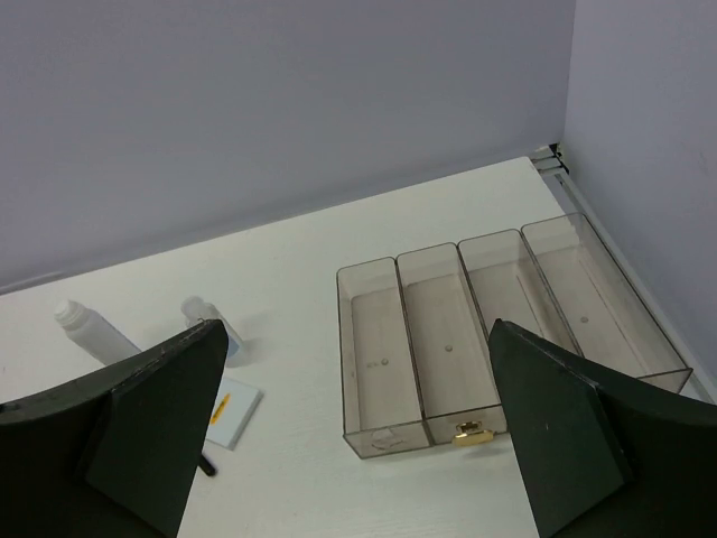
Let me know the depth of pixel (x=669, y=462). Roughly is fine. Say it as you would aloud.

six centimetres

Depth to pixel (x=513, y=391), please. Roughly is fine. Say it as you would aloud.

twelve centimetres

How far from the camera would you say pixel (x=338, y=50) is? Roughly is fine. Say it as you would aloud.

sixty-one centimetres

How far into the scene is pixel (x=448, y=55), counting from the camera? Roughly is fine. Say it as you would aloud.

sixty-three centimetres

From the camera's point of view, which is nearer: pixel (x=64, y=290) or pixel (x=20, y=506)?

pixel (x=20, y=506)

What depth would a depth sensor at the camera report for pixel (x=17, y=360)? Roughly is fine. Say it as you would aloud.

seventy-one centimetres

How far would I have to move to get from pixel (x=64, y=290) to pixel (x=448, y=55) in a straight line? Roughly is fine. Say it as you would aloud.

seventy-seven centimetres

